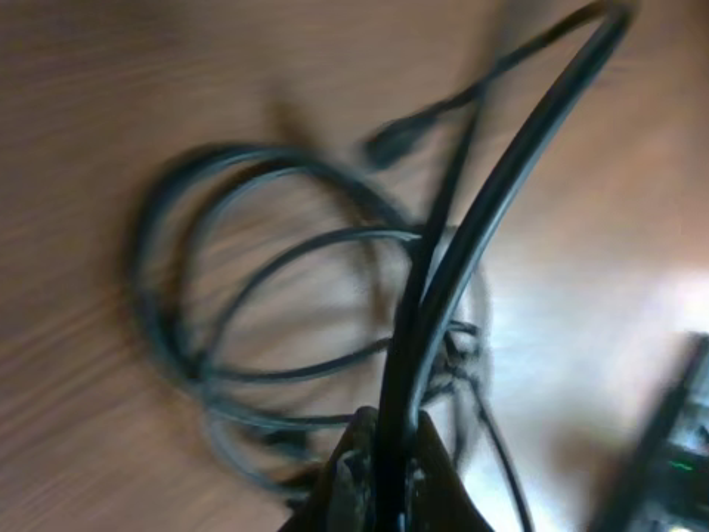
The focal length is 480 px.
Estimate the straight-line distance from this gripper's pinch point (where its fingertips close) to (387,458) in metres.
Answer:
0.02

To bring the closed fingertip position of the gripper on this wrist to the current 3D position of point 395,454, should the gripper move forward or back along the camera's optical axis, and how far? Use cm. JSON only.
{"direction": "back", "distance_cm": 1.9}

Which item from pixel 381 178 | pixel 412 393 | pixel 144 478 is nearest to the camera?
pixel 412 393

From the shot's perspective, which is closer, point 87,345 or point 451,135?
point 87,345

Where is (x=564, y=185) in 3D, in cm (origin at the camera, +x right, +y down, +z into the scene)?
(17.2, -6.6, 37.7)

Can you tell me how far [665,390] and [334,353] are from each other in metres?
0.40

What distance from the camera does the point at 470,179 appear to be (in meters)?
0.31

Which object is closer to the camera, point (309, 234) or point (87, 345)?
point (87, 345)

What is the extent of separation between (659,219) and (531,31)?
255 millimetres

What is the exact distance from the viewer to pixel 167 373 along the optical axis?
0.20 meters

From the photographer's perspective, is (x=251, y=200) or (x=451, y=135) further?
(x=451, y=135)

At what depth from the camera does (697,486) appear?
0.40 metres

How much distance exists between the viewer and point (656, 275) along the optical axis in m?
0.47

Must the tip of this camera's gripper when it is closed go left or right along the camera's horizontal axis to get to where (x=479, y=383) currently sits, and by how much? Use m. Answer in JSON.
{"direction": "right", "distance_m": 0.073}

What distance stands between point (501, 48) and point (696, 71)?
39.6cm

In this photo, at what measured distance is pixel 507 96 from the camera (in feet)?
1.12

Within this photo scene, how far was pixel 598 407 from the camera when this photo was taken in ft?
1.28

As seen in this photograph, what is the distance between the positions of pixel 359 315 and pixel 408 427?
17.8cm

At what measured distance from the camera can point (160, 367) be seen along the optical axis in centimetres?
20.3

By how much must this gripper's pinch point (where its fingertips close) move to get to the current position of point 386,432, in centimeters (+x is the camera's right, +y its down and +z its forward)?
(-0.3, -0.6, -1.4)

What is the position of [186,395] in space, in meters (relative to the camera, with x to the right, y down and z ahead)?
(-0.070, 0.054, 0.208)

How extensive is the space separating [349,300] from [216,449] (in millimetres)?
94

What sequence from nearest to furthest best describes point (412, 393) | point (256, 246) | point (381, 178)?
point (412, 393)
point (256, 246)
point (381, 178)

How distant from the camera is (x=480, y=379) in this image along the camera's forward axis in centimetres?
30.8

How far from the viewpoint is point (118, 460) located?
19.3 centimetres

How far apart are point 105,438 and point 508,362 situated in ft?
0.80

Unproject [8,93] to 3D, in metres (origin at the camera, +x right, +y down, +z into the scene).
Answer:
(-0.122, -0.061, 0.182)
